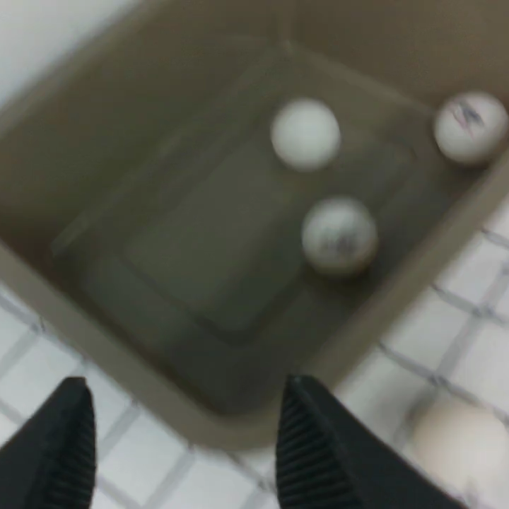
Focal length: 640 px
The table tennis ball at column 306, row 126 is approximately 4 cm in width.
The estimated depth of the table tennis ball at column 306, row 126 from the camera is 38 cm.
